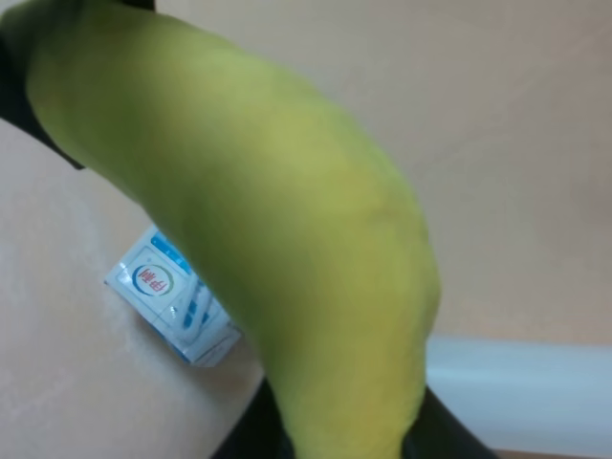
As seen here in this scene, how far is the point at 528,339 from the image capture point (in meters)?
0.289

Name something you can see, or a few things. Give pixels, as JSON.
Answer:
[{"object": "banana", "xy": [286, 239]}]

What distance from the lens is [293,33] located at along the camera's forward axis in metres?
0.350

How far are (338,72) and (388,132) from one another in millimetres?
48

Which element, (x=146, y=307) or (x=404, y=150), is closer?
(x=146, y=307)

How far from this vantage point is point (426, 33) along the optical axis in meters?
0.341

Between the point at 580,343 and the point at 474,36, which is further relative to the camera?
the point at 474,36

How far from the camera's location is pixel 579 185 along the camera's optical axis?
30.8cm

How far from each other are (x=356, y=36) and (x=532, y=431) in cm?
23.1

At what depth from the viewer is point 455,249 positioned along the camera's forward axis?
305 mm

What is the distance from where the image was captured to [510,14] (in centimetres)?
34.1

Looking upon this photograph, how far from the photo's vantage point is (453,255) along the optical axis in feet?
0.999

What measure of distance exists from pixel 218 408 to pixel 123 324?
68 mm

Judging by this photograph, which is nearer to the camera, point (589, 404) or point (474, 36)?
point (589, 404)

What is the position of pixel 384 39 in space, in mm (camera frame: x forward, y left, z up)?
(342, -45, 111)

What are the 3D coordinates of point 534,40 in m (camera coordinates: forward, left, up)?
(0.334, -0.128, 0.108)

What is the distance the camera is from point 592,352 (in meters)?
0.242

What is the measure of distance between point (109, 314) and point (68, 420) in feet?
0.186
